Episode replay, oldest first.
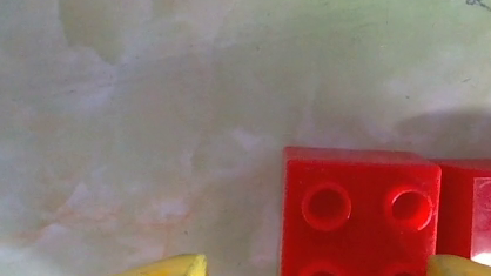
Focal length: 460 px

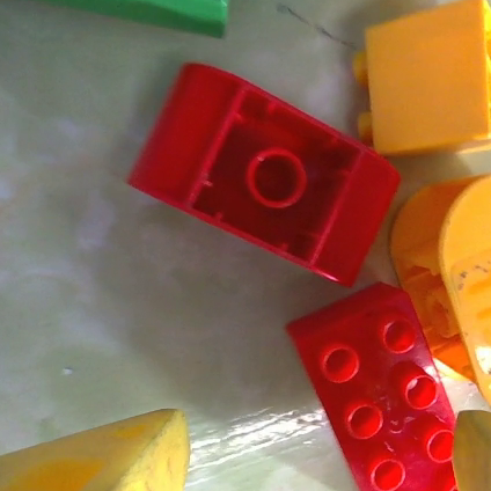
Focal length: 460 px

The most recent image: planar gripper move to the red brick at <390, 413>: 1.8 cm to the right and 1.7 cm down
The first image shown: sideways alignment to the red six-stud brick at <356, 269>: 0.8 cm to the right
